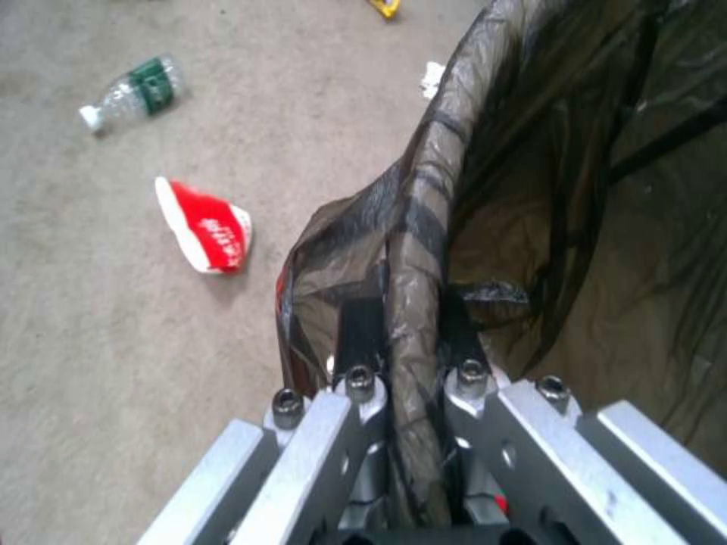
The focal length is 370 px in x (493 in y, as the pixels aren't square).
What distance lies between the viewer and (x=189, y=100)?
719 mm

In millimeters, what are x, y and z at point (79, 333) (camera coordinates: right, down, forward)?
(-377, 57, 488)

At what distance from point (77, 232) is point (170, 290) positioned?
0.17 m

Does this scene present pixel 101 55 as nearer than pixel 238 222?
No

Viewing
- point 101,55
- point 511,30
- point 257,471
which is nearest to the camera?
point 257,471

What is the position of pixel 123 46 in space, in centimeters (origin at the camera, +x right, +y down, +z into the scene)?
(-52.1, -37.0, 79.7)

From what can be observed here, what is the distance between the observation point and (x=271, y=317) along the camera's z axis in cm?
52.2

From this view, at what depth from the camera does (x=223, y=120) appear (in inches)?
27.54

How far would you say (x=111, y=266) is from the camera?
1.763 ft

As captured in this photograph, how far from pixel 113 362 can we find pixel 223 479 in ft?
1.62

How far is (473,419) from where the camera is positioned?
96mm

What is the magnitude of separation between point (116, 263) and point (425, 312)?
577mm

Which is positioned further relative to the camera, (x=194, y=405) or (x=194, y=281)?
(x=194, y=281)

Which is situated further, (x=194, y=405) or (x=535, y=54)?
(x=194, y=405)

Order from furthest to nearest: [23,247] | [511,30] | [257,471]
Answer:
[23,247] > [511,30] > [257,471]

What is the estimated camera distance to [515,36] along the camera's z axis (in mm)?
137

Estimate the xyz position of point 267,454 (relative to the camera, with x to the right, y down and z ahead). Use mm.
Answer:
(-23, 31, 87)

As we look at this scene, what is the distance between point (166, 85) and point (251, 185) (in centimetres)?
23.4

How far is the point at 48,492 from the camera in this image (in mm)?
402

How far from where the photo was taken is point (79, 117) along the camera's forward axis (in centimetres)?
68.1

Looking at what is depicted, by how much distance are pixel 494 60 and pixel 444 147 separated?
3.5cm

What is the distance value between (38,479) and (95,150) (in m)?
0.42

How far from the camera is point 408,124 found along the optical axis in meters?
0.75
